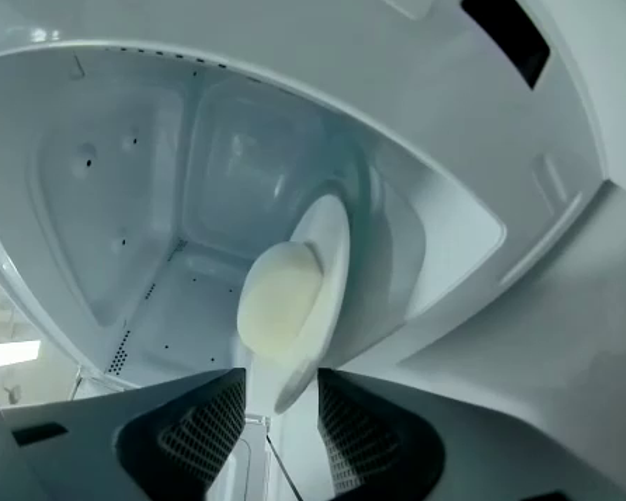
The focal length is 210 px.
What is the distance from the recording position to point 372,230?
11.6 cm

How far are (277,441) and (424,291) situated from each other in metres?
0.260

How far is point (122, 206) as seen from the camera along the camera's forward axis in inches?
6.80

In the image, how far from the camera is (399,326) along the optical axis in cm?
8.5

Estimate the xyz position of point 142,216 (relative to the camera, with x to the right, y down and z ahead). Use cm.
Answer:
(-22.0, -4.9, 22.3)

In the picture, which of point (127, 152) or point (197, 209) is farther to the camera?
point (197, 209)

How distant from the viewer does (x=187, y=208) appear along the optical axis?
319mm

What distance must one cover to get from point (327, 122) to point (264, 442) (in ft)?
1.332

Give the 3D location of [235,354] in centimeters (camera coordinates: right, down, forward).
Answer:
(-10.5, 14.4, 25.8)

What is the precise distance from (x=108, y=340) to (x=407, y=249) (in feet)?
0.938

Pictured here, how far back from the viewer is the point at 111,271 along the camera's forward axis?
170 millimetres

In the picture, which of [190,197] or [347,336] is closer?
[347,336]

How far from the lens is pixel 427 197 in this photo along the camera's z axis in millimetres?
86

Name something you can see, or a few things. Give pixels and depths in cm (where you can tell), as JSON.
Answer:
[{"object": "white box-shaped appliance", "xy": [127, 178], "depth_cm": 16.7}, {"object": "cream-white round dish", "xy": [295, 296]}]

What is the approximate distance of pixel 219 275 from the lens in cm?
34.9

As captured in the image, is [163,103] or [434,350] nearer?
[434,350]

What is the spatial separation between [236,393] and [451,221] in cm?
12.0

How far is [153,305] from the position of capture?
237 millimetres
